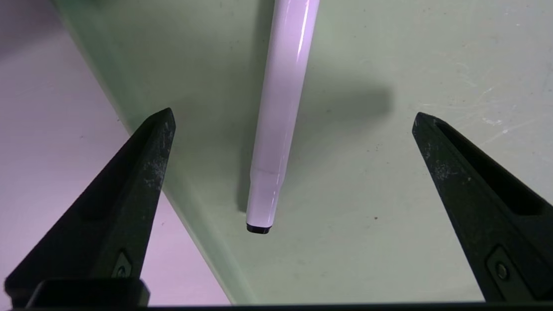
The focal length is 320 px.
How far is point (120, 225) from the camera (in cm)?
7.5
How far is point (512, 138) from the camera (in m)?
0.146
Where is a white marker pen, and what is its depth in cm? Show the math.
Pixel: (284, 91)
Endpoints: (263, 88), (301, 94)
Size in the image = √((301 − 263)² + (94 − 88)²) = 38 px
Physical size ≈ 1.6 cm
Depth = focal length × physical size ÷ size in the image = 320 × 1.6 ÷ 38 = 13.5 cm
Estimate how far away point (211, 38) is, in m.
0.134
